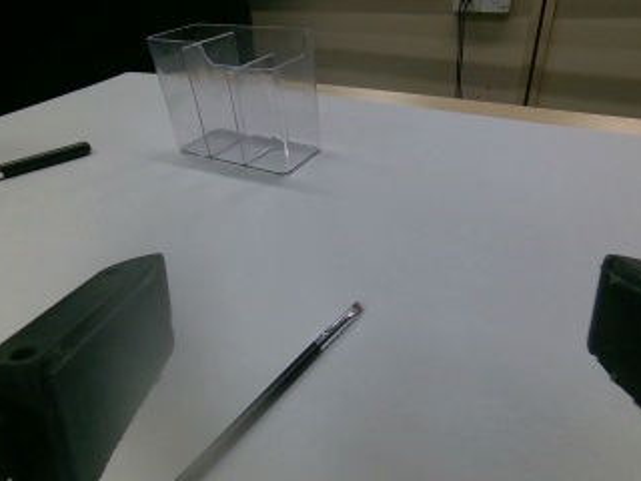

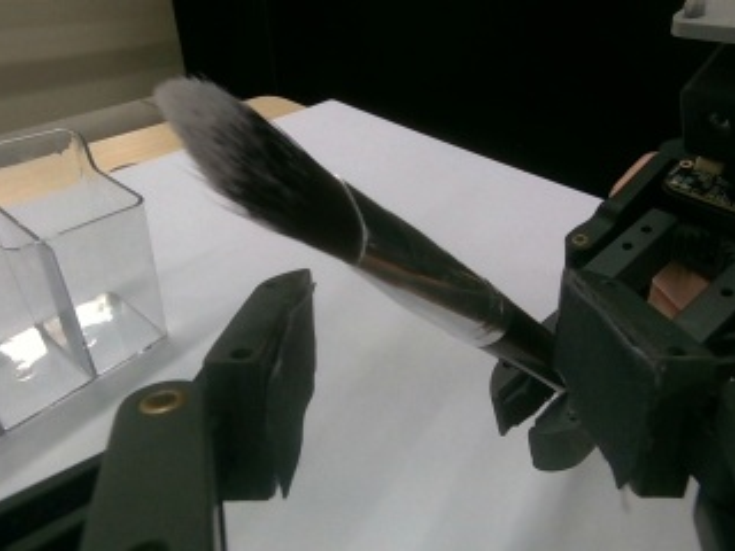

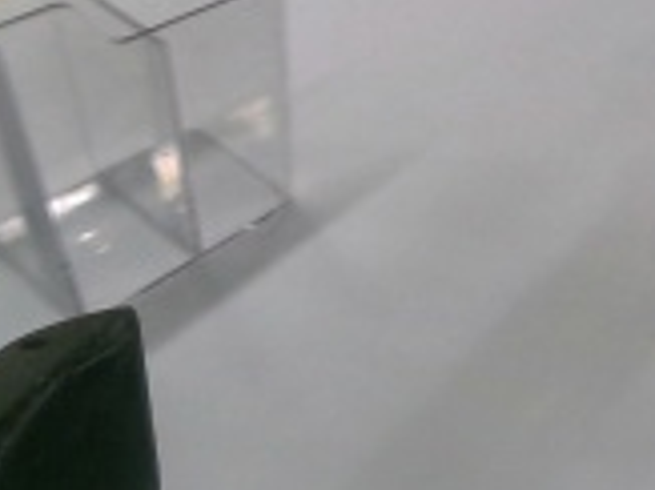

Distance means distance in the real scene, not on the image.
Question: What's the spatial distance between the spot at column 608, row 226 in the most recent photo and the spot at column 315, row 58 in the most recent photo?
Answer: Straight line: 0.146 m.

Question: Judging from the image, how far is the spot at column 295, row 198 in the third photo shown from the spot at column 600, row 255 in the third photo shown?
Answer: My estimate is 0.108 m.

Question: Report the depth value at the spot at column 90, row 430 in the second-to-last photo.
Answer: The depth is 0.230 m.

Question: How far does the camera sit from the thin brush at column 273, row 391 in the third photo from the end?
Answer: 0.192 m or so.

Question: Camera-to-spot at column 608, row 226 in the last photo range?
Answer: Approximately 0.302 m.

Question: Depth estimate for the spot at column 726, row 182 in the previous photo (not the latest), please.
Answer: I'd estimate 0.156 m.

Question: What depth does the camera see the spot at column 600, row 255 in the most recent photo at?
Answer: The spot at column 600, row 255 in the most recent photo sits about 0.291 m away.

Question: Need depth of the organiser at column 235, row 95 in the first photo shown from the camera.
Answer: I'd estimate 0.335 m.

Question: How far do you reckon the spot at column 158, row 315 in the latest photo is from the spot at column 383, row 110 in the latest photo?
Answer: Looks like 0.128 m.

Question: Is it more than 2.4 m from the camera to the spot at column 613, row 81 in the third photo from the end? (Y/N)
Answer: N

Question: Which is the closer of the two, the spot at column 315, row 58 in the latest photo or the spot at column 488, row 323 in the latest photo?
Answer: the spot at column 488, row 323 in the latest photo

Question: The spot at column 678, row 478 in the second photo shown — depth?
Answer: Roughly 0.071 m.

